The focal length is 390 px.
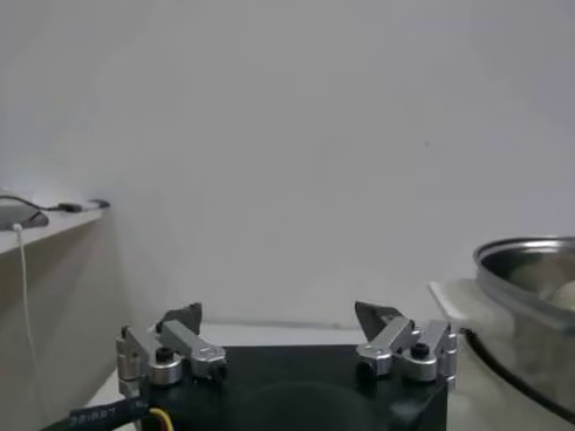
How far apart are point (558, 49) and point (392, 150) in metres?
0.27

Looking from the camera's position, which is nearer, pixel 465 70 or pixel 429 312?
pixel 465 70

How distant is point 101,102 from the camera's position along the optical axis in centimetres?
66.0

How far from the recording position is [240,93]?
2.112ft

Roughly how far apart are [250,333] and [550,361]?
1.570ft

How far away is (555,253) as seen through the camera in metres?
0.45

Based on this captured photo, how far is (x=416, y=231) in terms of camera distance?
0.67 m

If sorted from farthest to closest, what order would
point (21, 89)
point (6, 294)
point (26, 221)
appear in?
point (6, 294)
point (21, 89)
point (26, 221)

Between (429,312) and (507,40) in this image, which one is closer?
(507,40)

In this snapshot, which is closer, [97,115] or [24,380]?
[97,115]

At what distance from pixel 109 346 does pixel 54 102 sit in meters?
0.47

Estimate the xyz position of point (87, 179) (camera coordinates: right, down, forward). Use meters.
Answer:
(-0.370, -0.066, 0.686)

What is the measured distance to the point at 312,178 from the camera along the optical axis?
0.66 m

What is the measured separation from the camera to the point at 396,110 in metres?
0.63

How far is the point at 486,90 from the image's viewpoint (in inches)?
24.47

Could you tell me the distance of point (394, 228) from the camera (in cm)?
66.7

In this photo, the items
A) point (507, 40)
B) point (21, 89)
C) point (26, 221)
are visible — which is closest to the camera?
point (26, 221)

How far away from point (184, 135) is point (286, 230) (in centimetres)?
24.2

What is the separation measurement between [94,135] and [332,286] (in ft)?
1.66

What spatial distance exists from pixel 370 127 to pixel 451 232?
0.723 ft

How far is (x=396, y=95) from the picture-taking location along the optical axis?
62.9cm

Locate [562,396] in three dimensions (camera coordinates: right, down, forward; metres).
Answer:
(0.181, 0.120, 0.267)

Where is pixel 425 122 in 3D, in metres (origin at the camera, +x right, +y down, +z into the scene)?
(0.218, -0.148, 0.634)
